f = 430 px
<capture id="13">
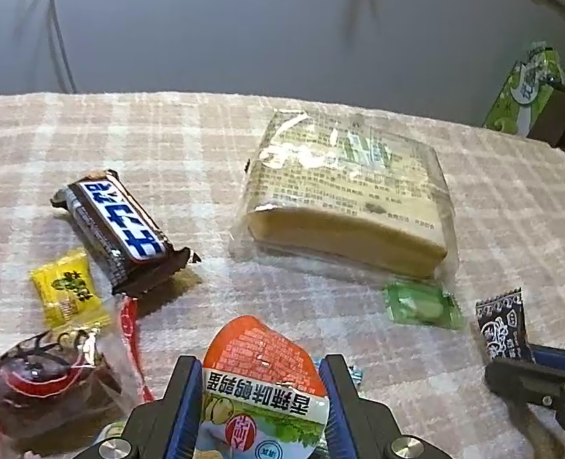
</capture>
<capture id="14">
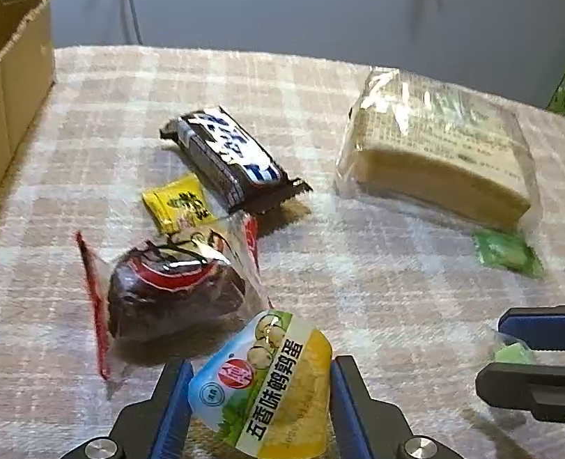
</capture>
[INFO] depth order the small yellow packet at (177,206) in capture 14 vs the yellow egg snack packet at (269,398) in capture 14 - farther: the small yellow packet
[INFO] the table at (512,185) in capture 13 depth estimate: 349 mm
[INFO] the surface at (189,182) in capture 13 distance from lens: 241 mm
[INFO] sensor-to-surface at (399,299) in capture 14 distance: 182 mm
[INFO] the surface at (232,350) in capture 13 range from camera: 114 mm
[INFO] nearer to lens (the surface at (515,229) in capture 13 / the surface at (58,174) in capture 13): the surface at (58,174) in capture 13
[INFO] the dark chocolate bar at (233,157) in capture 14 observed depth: 193 mm
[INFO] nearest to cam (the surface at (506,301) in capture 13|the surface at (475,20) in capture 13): the surface at (506,301) in capture 13
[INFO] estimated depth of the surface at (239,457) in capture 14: 121 mm
